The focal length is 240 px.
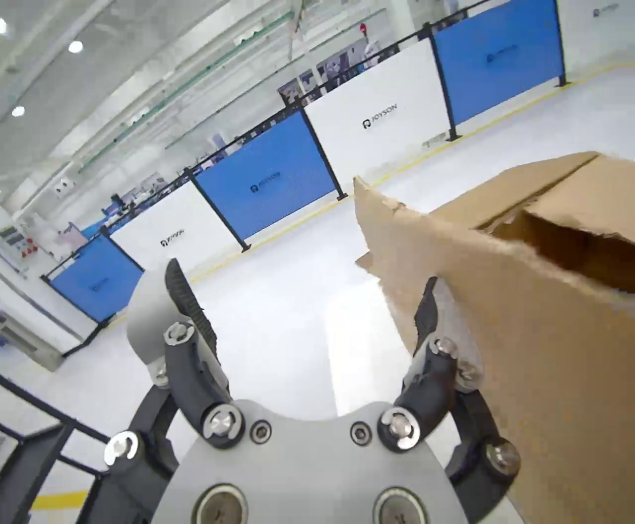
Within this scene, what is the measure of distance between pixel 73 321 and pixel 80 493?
9.943 feet

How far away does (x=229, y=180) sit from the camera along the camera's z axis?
271.5 centimetres

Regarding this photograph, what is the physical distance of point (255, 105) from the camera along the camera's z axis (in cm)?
650.9

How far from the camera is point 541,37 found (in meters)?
2.140

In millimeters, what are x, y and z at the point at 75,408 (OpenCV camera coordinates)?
(-2185, 1309, 2030)

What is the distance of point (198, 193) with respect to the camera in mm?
2740

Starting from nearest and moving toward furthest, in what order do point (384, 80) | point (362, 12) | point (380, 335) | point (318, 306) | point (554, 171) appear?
point (554, 171), point (380, 335), point (318, 306), point (384, 80), point (362, 12)

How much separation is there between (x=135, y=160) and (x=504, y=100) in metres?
7.597

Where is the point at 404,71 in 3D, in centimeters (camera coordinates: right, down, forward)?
(97.3, -199.9, 231.1)

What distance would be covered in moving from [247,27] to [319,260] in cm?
676.9

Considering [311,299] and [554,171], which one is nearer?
[554,171]

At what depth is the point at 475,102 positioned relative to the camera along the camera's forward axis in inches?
98.79

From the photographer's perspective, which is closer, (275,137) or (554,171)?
(554,171)

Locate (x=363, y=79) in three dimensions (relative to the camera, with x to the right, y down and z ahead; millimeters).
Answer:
(554, -1907, 2319)

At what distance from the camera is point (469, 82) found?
7.863 feet

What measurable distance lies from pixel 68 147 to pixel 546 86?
29.322 feet

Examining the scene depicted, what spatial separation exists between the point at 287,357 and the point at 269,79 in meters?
7.594

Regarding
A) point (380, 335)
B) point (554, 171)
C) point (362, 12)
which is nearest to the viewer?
point (554, 171)

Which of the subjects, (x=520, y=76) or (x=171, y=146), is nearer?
(x=520, y=76)

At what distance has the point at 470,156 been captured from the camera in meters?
2.171

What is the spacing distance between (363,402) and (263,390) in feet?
3.622

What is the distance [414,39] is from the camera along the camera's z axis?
2246 millimetres

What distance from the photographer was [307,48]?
6.133 meters
